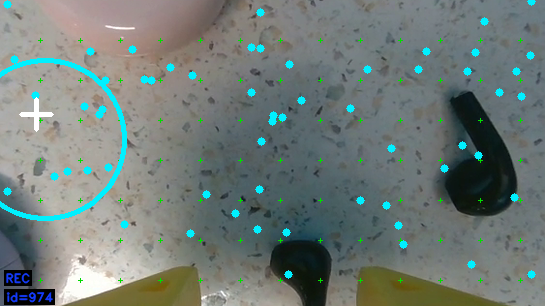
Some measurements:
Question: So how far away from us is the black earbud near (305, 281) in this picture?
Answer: 9.9 centimetres.

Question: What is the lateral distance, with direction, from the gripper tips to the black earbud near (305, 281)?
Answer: 0.7 centimetres right.

